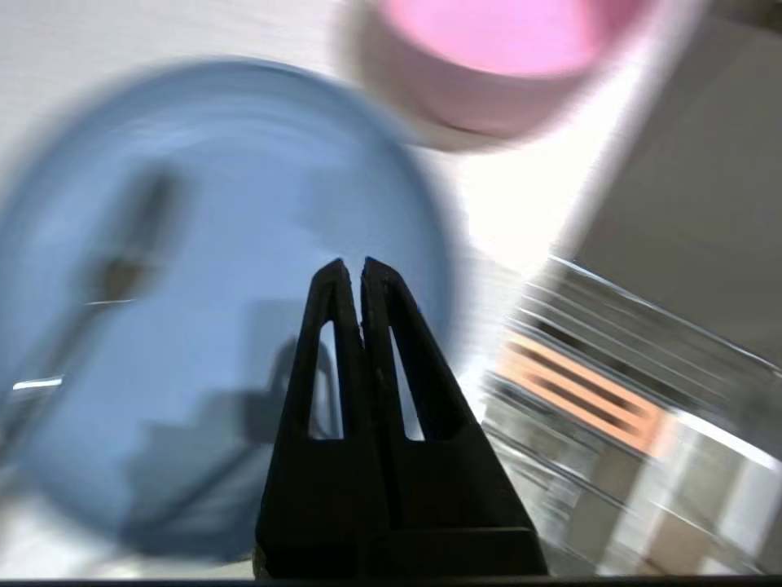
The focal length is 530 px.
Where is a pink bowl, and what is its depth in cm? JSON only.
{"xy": [463, 43], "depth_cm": 24.6}
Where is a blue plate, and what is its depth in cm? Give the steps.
Pixel: (144, 455)
Edge pixels: (22, 478), (376, 112)
Size in the image = √((376 - 22)² + (478 - 112)²) = 509 px
Physical size ≈ 20.7 cm
Depth = focal length · physical size / size in the image = 530 · 20.7 / 509 = 21.6 cm
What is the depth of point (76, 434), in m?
0.218
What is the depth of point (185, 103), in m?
0.243
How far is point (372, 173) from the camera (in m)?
0.228
